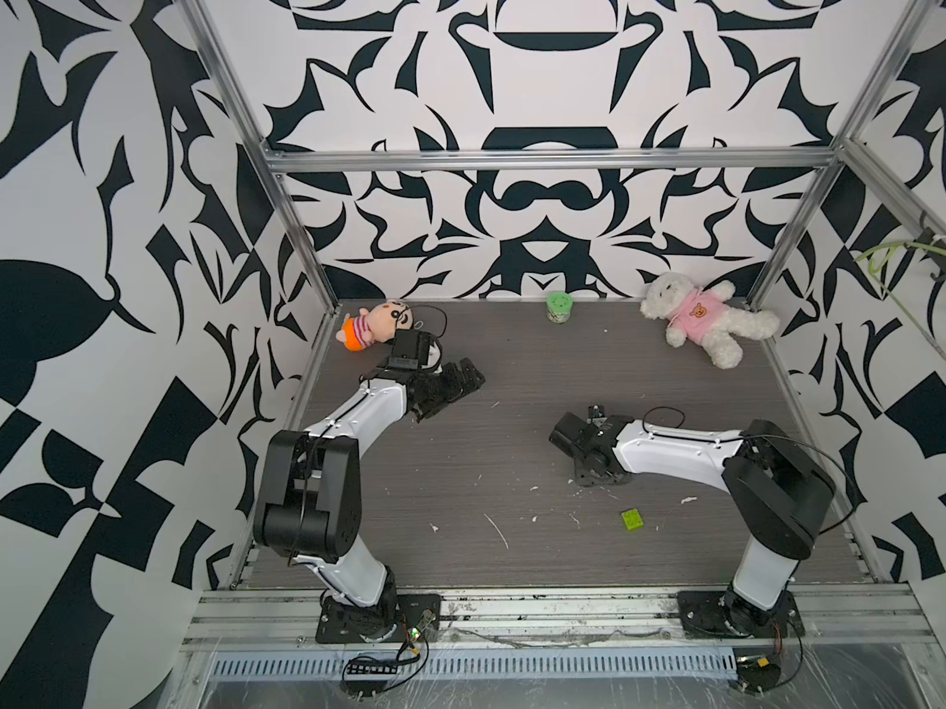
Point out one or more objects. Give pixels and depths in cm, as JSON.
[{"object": "aluminium front rail", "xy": [852, 620], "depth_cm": 76.7}, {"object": "green lidded plastic jar", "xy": [559, 303], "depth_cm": 115.5}, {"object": "white teddy bear pink shirt", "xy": [701, 316], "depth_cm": 108.7}]
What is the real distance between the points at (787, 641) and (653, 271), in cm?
82.9
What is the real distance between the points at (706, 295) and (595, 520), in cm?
62.2
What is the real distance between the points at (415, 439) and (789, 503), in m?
0.712
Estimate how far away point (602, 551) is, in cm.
83.0
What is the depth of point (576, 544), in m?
0.840
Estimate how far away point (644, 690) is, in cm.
69.5
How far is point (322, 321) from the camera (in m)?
1.248
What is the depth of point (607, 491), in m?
0.896
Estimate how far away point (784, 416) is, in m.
1.025
